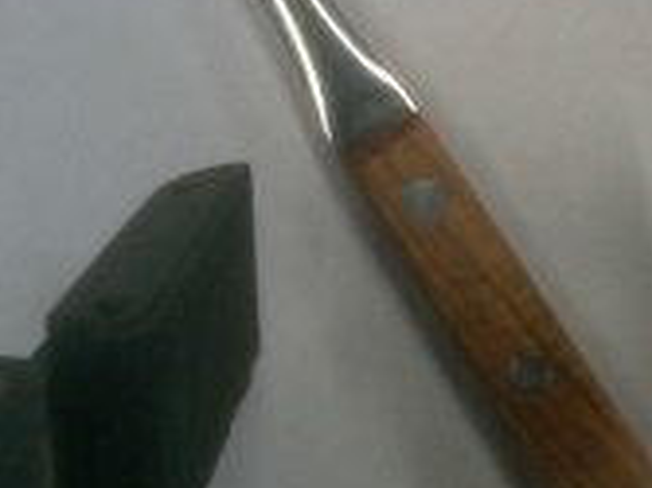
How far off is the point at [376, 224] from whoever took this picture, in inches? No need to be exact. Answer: Its depth is about 5 in.
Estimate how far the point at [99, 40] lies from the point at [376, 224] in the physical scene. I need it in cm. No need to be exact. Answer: They're about 5 cm apart.
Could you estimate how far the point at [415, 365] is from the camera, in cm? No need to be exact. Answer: It's about 13 cm away.
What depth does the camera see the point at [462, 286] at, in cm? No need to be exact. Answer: Estimated at 11 cm.
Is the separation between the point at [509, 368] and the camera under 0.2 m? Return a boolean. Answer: true
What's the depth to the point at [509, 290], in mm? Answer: Roughly 112 mm from the viewpoint.
